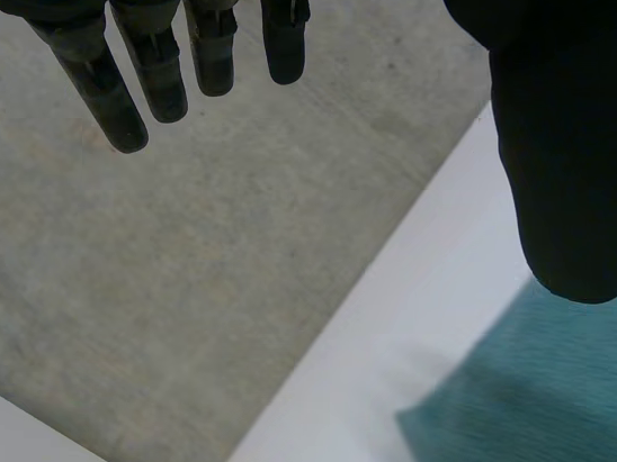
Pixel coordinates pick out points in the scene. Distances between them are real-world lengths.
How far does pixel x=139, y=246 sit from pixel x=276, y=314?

Approximately 20.6 cm

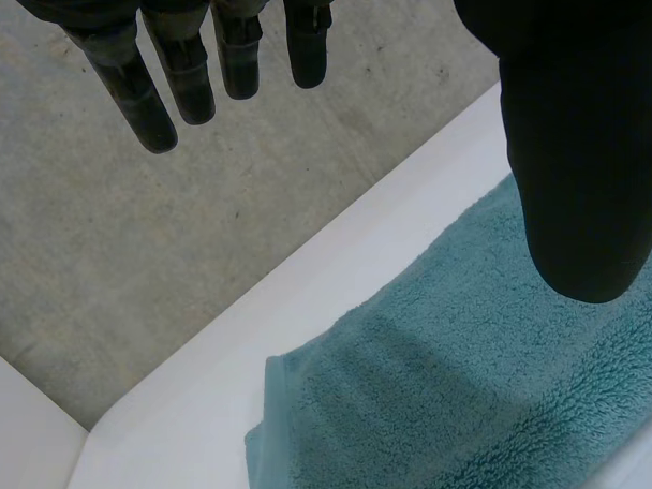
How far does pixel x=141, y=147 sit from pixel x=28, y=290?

Approximately 24.5 cm

